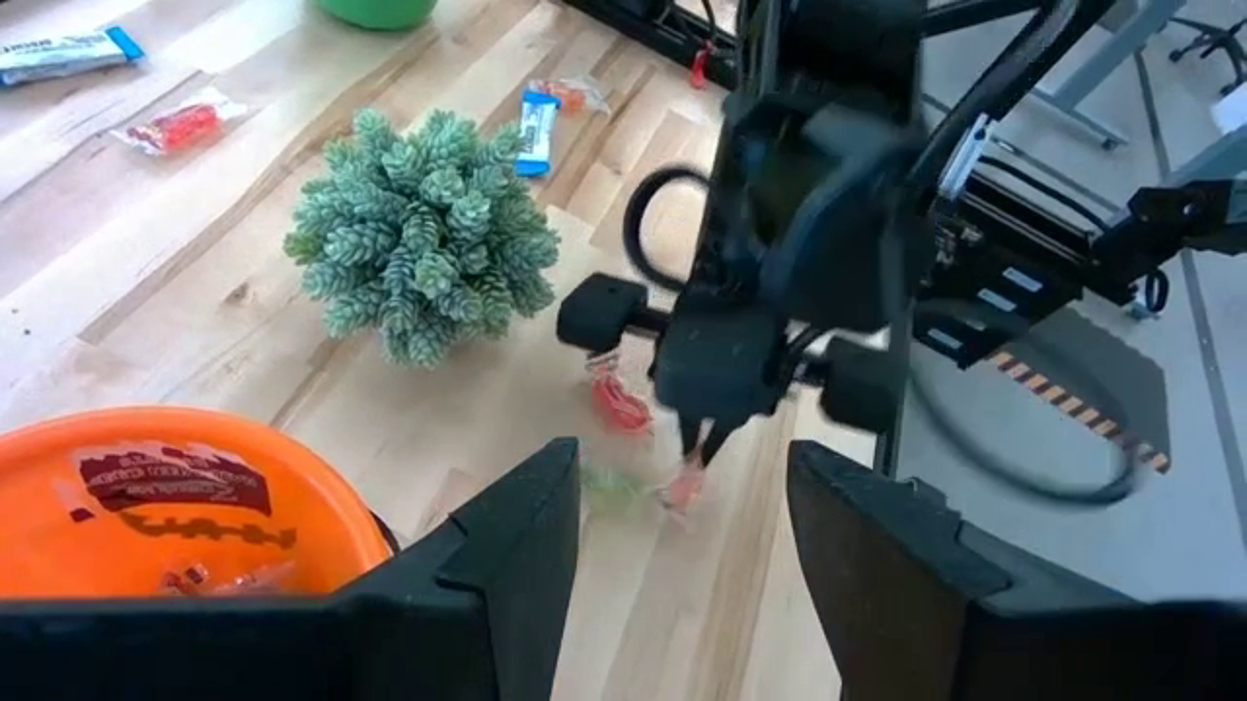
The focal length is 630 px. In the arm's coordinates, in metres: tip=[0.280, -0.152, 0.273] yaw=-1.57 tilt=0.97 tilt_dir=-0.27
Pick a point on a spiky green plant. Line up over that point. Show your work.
Spiky green plant: pixel (421, 242)
Spot straight below the gripper: (454, 662)
Gap right in the image ≈ -0.059 m
Gap up in the image ≈ 0.170 m
Image right, in the arm's axes = (cos(yaw), sin(yaw)) = (cos(-1.57), sin(-1.57)) = (0.001, -1.000)
Image up, in the arm's axes = (-sin(yaw), cos(yaw)) = (1.000, 0.001)
Move = gap right × image right + gap up × image up = -0.059 × (0.001, -1.000) + 0.170 × (1.000, 0.001) = (0.170, 0.059) m
Goal = tip + move = (0.280, -0.152) + (0.170, 0.059) = (0.450, -0.093) m
Length of the move = √(0.170² + 0.059²) = 0.180 m
Lined up before moving (within 0.02 m)? 0.180 ≥ 0.02, so no
